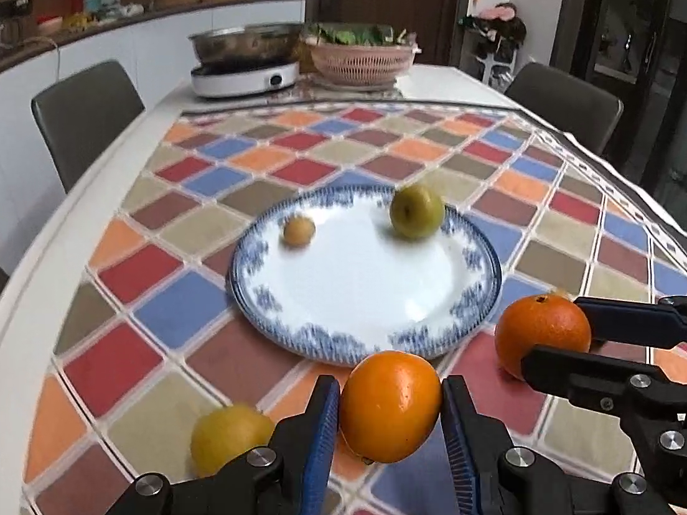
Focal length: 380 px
If you convert top-origin pixel y to y-up coordinates using y' = height - y, which has the smaller y', the brown round fruit at (299,229) or the small orange at (392,395)?
[A] the brown round fruit
[B] the small orange

[B]

Compared with the small orange at (392,395), does the brown round fruit at (299,229) have more room between it and the photo's top edge?
[A] no
[B] yes

[A]

